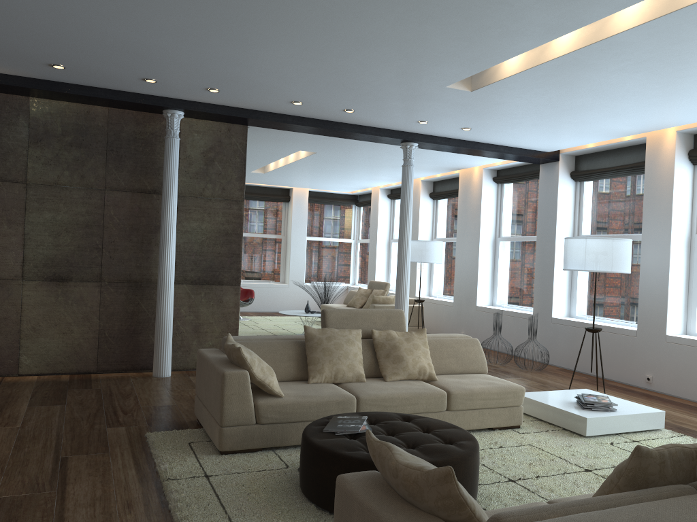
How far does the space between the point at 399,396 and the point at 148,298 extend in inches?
136

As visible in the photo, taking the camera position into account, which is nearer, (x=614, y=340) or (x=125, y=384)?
(x=125, y=384)

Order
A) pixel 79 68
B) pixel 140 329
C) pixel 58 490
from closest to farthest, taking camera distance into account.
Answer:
pixel 58 490, pixel 79 68, pixel 140 329

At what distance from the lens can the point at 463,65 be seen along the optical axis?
491cm

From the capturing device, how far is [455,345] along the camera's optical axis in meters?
5.51

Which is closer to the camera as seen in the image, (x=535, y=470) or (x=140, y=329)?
(x=535, y=470)

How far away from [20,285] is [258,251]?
27.6ft

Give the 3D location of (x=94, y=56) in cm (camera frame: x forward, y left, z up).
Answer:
(511, 215, 174)

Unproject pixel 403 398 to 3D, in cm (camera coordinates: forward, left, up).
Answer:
(459, -42, -105)

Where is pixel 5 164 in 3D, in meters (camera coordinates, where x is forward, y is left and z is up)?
(6.16, 3.51, 0.99)

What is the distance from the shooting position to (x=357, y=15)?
3.99 metres

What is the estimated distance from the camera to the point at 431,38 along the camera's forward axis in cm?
434

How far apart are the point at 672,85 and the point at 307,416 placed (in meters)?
4.14

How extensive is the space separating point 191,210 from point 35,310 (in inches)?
76.2

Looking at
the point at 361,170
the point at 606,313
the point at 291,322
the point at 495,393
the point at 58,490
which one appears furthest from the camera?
the point at 291,322

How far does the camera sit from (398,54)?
472 centimetres

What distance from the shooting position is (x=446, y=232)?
11785 millimetres

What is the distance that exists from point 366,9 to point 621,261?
4053mm

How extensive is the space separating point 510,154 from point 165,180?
4.55m

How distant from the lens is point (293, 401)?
4.25 m

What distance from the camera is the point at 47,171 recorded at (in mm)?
6323

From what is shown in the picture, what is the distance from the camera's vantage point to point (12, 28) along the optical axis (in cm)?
453

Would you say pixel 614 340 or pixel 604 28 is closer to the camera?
pixel 604 28
